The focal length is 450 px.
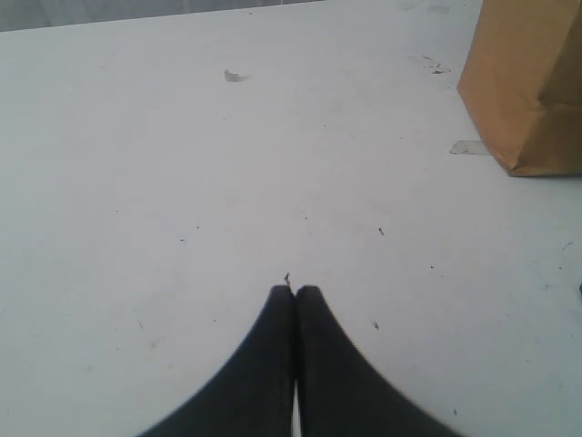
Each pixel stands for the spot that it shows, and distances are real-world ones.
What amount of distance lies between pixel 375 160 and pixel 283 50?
0.784 feet

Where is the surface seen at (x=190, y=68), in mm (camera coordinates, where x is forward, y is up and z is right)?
(520, 150, -115)

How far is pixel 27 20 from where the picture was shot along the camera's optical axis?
0.646m

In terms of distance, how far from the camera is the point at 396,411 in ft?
0.214

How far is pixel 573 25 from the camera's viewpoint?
10.89 inches

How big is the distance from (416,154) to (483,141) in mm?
63

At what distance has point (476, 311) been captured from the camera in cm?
26.7

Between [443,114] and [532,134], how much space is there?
0.108 m

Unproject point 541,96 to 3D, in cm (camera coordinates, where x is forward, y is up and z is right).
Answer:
(31.4, 7.1, 17.5)

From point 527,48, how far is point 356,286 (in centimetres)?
20.8

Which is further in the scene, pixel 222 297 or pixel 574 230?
pixel 574 230

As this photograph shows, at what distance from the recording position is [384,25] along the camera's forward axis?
0.597m

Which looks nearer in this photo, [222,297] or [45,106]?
[222,297]

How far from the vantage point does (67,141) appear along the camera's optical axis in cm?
41.8

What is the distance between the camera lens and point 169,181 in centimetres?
36.8

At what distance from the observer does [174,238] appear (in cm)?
32.1

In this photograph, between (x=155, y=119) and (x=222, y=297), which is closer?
(x=222, y=297)
